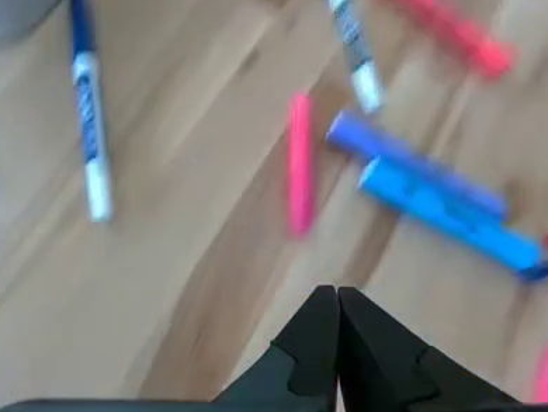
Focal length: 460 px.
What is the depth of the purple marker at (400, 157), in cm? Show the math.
Physical span ≈ 12.0 cm
Endpoints: (332, 123), (506, 210)
Span in pixels = √((506 - 332)² + (210 - 123)²) = 195 px
Depth = focal length · physical span / span in pixels = 460 · 12.0 / 195 = 28.3 cm
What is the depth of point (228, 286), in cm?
23.9
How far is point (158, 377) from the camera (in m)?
0.218
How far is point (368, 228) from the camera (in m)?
0.270
